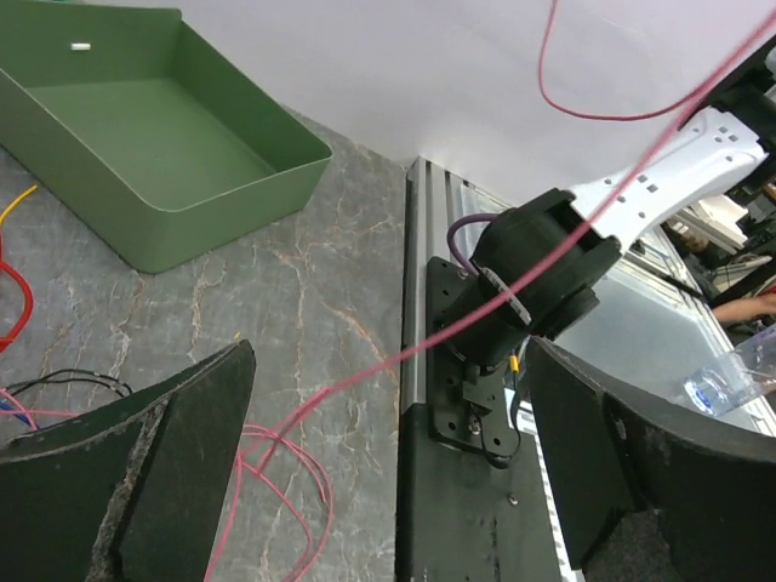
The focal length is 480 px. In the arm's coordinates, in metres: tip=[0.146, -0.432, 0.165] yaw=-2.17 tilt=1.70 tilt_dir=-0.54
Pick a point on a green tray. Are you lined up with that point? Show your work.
Green tray: at (171, 154)
Where the gripper would land if it went straight down: (254, 528)
Offset right in the picture: about -0.133 m
Offset up in the picture: about 0.267 m
Picture right, in the arm's axes = (cos(yaw), sin(yaw)) = (cos(-2.17), sin(-2.17)) = (-0.564, -0.826)
Picture up, in the arm's axes = (-sin(yaw), cos(yaw)) = (0.826, -0.564)
Move = offset right * picture right + offset up * picture up = -0.133 * (-0.564, -0.826) + 0.267 * (0.826, -0.564) = (0.296, -0.041) m
Goal = tip + move = (0.146, -0.432) + (0.296, -0.041) = (0.442, -0.473) m
Length of the move = sqrt(0.296^2 + (-0.041)^2) = 0.299 m
Lined up (within 0.02 m)? 0.299 >= 0.02, so no
